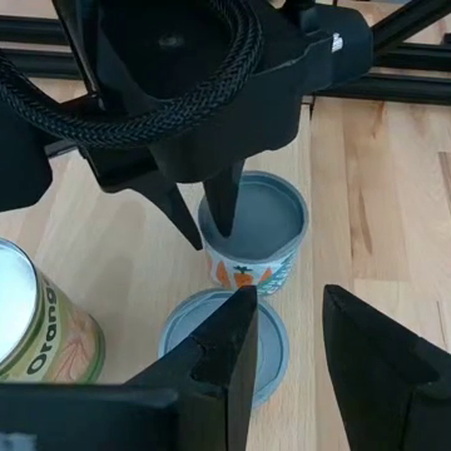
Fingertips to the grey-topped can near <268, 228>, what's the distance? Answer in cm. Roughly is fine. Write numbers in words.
fourteen centimetres
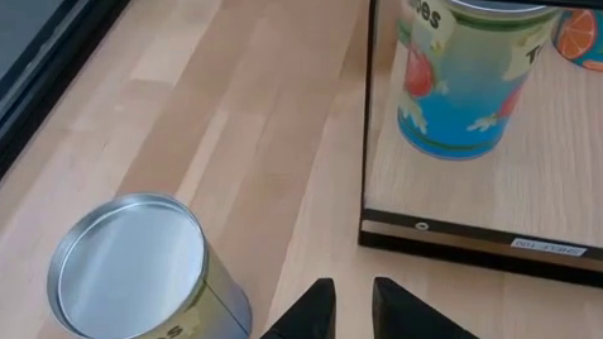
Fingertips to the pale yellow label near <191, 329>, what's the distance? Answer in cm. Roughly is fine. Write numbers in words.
ten centimetres
